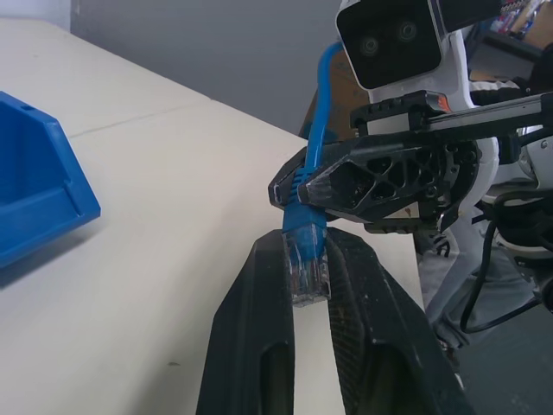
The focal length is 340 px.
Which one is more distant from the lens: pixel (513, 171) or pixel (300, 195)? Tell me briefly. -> Pixel (513, 171) is further.
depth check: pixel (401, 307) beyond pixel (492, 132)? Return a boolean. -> False
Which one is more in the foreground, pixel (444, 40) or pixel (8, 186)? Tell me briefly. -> Pixel (444, 40) is closer.
